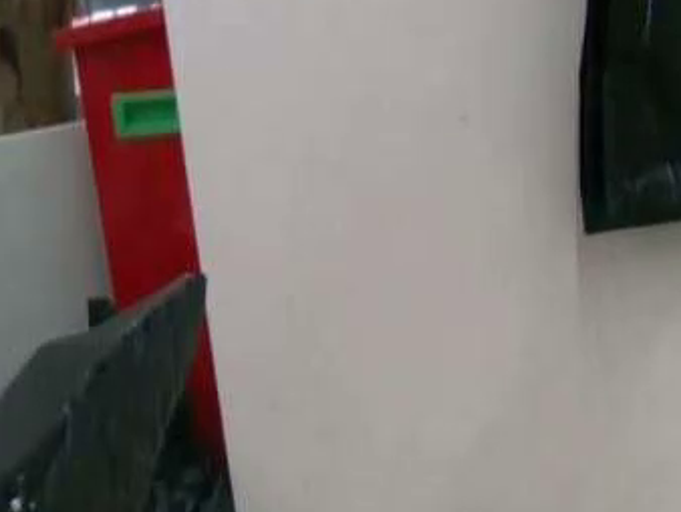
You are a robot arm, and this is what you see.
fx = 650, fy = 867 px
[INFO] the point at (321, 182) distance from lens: 643 millimetres
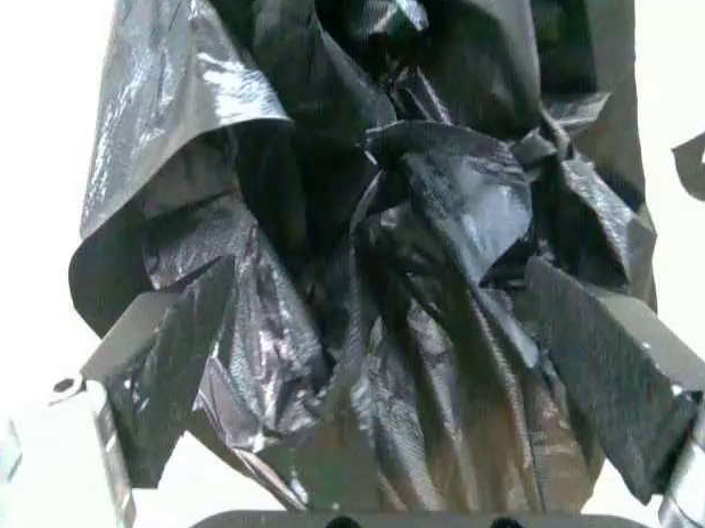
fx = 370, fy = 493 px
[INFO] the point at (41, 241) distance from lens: 225 millimetres
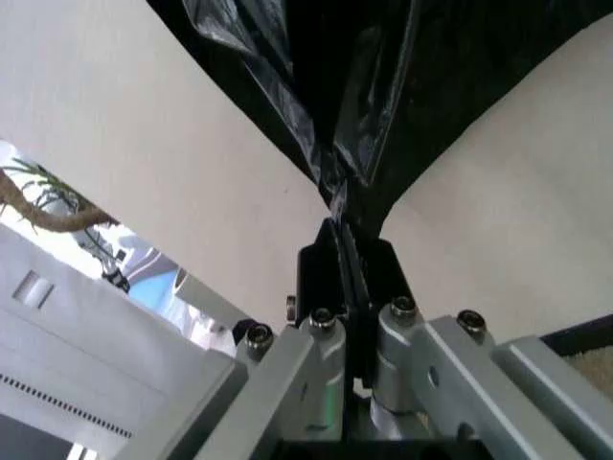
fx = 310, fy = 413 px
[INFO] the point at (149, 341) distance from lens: 1045 millimetres
